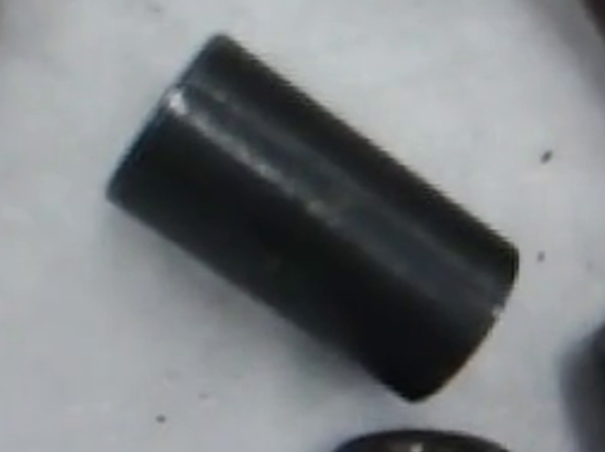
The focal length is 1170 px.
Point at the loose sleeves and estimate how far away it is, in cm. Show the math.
Position in the image: (312, 214)
Edges: (154, 108), (489, 334)
Span in the image = √((489 − 154)² + (334 − 108)²) = 404 px
True span ≈ 3.5 cm
Distance from the camera = focal length × true span ÷ span in the image = 1170 × 3.5 ÷ 404 = 10.1 cm
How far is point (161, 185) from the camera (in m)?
0.097
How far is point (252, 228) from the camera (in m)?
0.098
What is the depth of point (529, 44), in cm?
11.2
